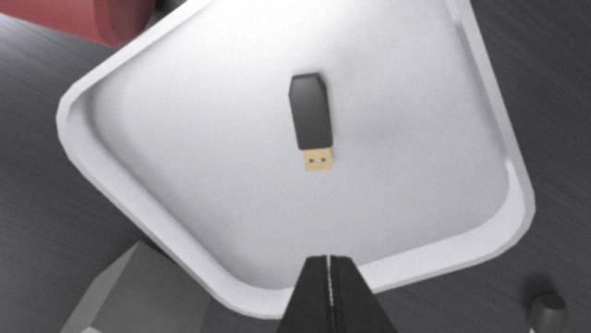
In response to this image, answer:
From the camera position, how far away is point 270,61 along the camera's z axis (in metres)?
0.15

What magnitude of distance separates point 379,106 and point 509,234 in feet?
0.27

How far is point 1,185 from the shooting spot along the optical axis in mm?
203

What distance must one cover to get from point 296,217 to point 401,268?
59 mm

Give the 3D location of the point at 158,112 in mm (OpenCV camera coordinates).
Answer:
(-60, -24, 165)

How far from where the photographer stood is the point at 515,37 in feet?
0.45

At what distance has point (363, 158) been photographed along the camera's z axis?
0.17 meters

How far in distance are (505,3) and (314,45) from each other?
6.8cm

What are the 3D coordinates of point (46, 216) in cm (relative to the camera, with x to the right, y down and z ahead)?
(-14.1, 2.9, 21.4)

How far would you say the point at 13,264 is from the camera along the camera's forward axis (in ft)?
0.80

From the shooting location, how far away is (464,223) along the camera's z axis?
0.18 metres

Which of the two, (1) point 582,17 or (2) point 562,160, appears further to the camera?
(2) point 562,160

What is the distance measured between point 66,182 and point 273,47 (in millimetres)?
136

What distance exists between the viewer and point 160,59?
151mm

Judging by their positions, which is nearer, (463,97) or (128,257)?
(463,97)

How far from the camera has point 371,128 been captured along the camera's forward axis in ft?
0.53

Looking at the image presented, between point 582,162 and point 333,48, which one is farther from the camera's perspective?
point 582,162
